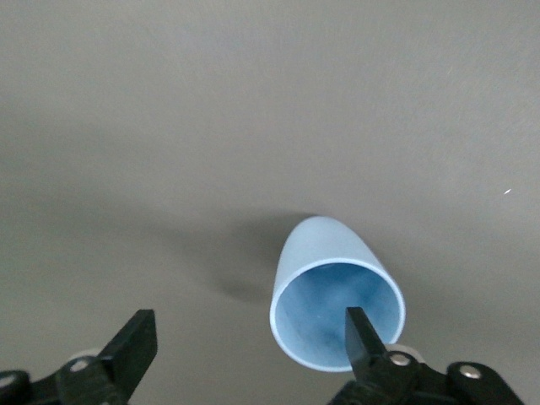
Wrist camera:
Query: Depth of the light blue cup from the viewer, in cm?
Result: 29.0 cm
